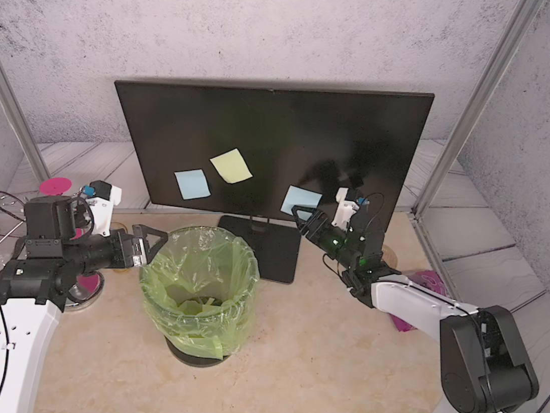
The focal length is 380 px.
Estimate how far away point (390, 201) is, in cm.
83.0
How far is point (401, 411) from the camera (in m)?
0.834
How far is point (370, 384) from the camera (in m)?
0.875
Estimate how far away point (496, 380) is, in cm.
47.7
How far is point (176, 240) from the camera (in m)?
0.823
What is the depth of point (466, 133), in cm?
102.4
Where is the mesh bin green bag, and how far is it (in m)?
(199, 282), 0.892 m
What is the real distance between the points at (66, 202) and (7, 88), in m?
0.585
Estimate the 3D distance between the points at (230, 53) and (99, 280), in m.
0.673
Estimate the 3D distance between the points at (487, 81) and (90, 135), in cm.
102.5
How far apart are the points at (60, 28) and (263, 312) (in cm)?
83.0
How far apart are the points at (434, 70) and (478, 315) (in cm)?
67.9
